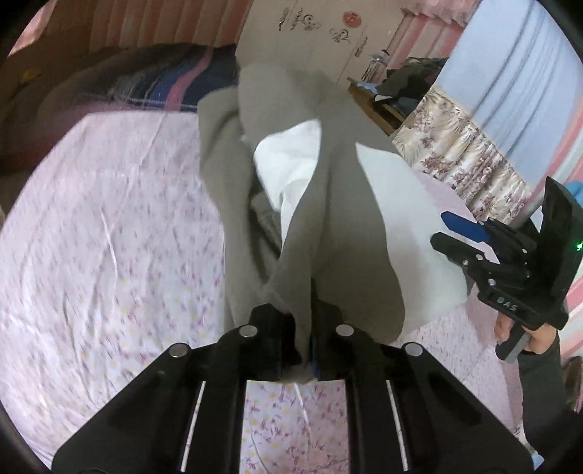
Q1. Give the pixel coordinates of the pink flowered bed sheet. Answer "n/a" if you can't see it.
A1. (109, 236)

